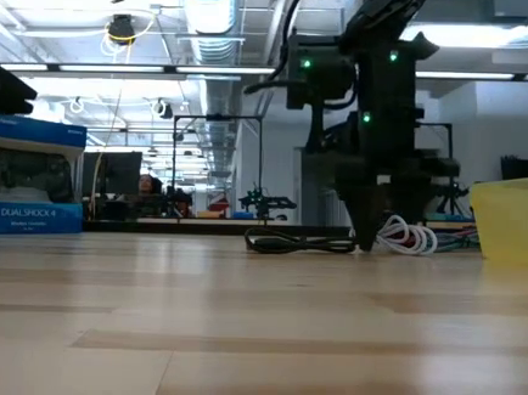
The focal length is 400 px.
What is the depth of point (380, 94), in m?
0.390
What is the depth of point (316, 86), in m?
0.402
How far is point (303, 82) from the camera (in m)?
0.401
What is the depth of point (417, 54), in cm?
40.4
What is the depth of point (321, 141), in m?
0.435
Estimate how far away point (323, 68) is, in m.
0.394
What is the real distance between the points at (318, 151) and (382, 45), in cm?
12.9
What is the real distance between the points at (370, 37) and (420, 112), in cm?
9.7
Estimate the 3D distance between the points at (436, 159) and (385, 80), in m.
0.107
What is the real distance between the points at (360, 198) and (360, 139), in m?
0.062
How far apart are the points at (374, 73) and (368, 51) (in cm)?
2.5
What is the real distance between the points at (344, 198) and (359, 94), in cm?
10.9
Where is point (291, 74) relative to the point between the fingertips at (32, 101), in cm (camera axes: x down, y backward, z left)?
-1.7, 5.1, -28.5
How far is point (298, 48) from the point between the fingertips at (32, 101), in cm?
30.0
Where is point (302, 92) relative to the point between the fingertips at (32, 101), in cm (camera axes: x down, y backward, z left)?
-0.1, 4.1, -29.8
